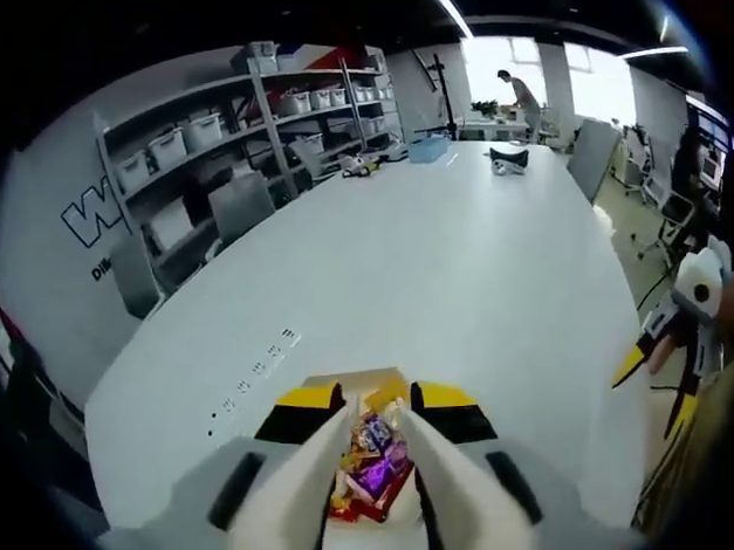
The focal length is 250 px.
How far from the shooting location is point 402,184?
0.88m

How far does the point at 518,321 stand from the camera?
30.8cm

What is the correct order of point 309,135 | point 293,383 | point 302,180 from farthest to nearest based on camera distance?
point 309,135 → point 302,180 → point 293,383

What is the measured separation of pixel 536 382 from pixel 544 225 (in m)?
0.41

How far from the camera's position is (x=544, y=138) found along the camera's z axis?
2.84 meters

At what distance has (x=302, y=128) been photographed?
2664 mm

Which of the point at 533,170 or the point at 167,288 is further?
the point at 167,288

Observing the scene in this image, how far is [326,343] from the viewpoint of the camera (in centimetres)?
37.0

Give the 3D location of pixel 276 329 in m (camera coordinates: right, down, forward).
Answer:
(-0.163, 0.098, 0.419)

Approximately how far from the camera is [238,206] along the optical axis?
5.020 feet

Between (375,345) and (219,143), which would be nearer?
(375,345)

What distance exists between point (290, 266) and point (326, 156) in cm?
235.2

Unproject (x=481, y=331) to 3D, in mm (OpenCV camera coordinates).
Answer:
(160, 80, 314)

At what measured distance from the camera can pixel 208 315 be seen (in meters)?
0.51

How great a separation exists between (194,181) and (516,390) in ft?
8.41

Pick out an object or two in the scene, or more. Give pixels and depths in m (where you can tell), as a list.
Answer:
- long white table (461, 263): 0.439 m
- person (523, 93)
- sweets (368, 469): 0.181 m

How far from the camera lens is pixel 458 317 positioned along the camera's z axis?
346 mm

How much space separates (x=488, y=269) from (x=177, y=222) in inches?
81.24
